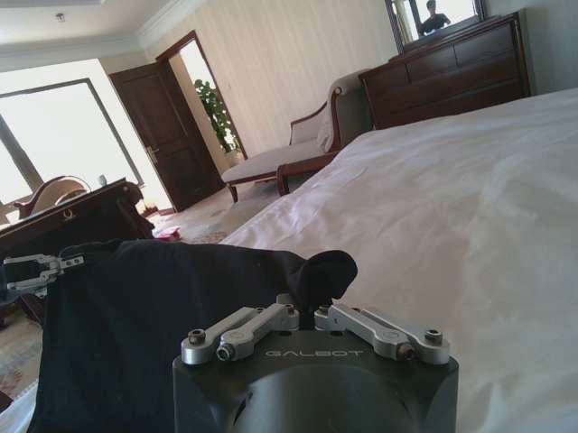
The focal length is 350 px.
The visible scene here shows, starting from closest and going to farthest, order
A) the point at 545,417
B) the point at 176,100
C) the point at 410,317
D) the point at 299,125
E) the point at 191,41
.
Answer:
the point at 545,417
the point at 410,317
the point at 299,125
the point at 191,41
the point at 176,100

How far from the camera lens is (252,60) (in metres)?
4.116

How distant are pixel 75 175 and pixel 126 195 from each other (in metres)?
1.806

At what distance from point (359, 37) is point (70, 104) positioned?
387.6 centimetres

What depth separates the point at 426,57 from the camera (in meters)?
2.652

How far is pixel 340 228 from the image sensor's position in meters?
0.776

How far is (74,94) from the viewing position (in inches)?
188.26

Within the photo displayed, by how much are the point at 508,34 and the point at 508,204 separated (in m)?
2.382

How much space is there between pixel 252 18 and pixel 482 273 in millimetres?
4126

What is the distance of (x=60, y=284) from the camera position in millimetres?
451

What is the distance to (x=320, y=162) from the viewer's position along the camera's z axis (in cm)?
182.5

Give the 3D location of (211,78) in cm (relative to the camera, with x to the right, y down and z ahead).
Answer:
(-95.6, -185.3, 461.0)

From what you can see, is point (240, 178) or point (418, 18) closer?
point (418, 18)

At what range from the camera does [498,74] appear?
244.7 cm

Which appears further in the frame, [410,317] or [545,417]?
[410,317]

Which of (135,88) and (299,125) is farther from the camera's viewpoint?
(135,88)

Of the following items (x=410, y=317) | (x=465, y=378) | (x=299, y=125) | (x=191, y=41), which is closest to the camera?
(x=465, y=378)

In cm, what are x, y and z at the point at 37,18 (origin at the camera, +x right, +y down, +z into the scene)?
(-244.1, -198.7, 346.3)

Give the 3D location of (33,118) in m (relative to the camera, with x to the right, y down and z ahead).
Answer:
(-3.181, -1.279, 4.438)

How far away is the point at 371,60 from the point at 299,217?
2.952 m

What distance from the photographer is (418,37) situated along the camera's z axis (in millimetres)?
3013

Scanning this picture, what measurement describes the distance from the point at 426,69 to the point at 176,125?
359.1 centimetres

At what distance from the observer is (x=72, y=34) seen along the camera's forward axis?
4.117 m
